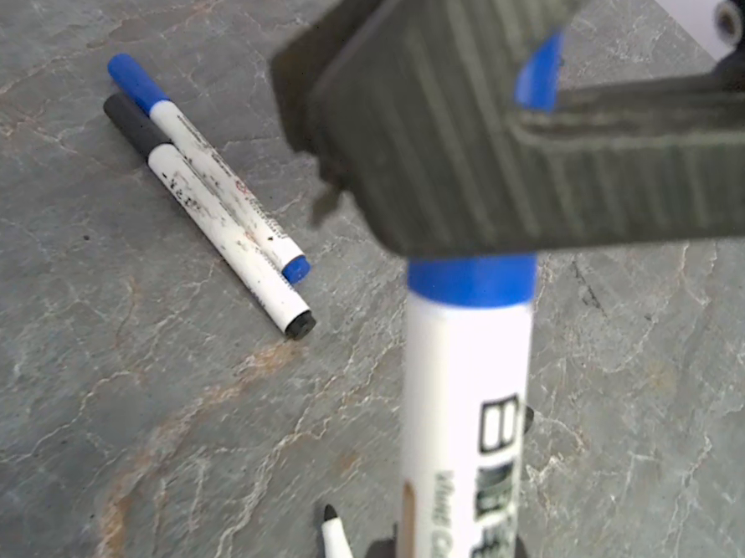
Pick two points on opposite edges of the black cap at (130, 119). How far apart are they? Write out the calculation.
True size: about 3.2 cm
Edges: (109, 96), (154, 147)
Size in the image = sqrt((154 - 109)^2 + (147 - 96)^2) = 68 px
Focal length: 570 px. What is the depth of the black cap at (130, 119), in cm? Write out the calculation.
Depth = focal length * true size / size in the image = 570 * 3.2 / 68 = 26.8 cm
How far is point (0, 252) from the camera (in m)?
0.216
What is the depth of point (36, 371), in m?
0.199
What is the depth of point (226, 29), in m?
0.327
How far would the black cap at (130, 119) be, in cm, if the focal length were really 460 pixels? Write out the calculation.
Depth = focal length * true size / size in the image = 460 * 3.2 / 68 = 21.6 cm
